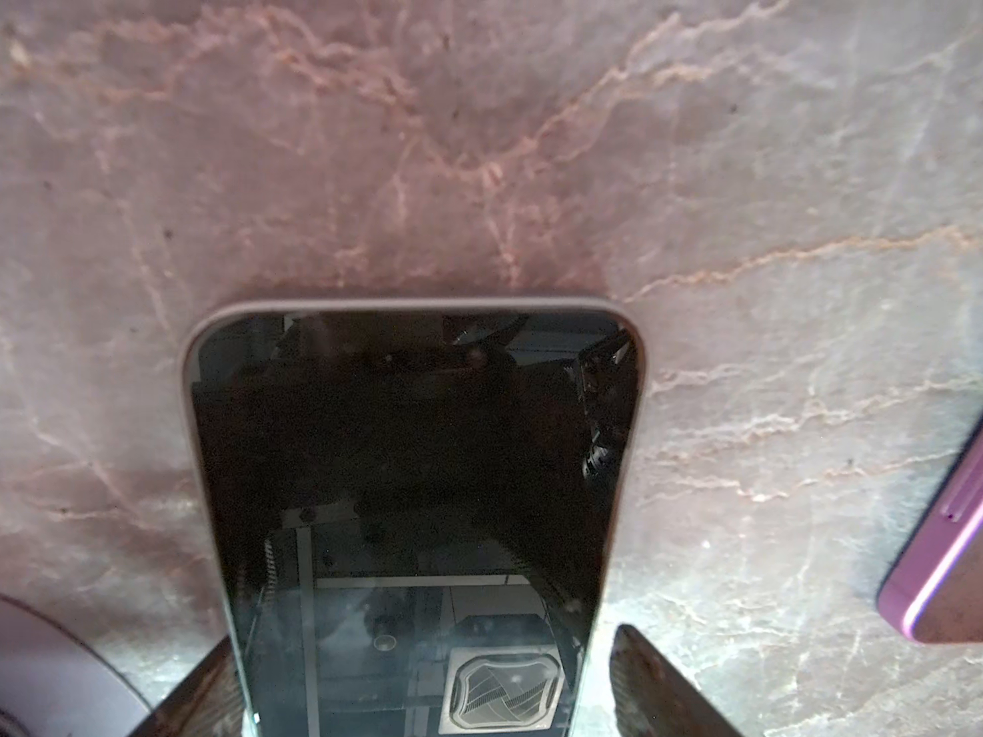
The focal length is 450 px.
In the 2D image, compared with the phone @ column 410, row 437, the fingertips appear lower.
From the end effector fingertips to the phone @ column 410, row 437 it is 4.9 cm.
